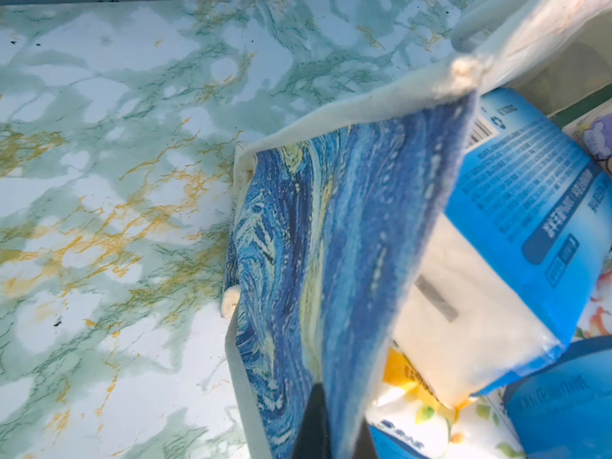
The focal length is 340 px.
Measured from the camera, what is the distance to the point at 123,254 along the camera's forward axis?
30.7 centimetres

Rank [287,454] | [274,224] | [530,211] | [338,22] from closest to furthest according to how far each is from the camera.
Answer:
[287,454] < [530,211] < [274,224] < [338,22]

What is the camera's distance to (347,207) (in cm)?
9.3

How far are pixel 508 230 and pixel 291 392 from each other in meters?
0.085

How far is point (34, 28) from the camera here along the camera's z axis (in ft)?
0.959

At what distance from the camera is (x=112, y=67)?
30.9 centimetres

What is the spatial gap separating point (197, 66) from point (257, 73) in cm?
5.8

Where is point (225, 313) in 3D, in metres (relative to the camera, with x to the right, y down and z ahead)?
(-0.072, 0.072, 0.327)

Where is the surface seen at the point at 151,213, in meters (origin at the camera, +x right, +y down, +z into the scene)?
(-0.137, -0.015, 0.315)

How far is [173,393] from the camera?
1.033 feet

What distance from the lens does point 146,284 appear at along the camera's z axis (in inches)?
12.26

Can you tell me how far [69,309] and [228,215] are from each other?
0.476 feet

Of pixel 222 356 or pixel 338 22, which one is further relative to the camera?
pixel 338 22

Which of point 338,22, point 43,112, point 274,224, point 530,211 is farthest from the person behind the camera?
point 338,22

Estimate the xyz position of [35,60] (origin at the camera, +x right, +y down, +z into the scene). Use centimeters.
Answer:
(-22.5, -13.3, 29.2)

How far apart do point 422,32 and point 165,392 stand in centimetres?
46.9

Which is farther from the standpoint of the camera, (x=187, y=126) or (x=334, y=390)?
(x=187, y=126)

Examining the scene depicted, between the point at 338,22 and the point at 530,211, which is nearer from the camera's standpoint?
the point at 530,211

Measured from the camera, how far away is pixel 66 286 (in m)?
0.294

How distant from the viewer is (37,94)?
0.292 metres

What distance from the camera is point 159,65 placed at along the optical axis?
321 millimetres

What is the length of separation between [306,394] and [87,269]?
10.62 inches
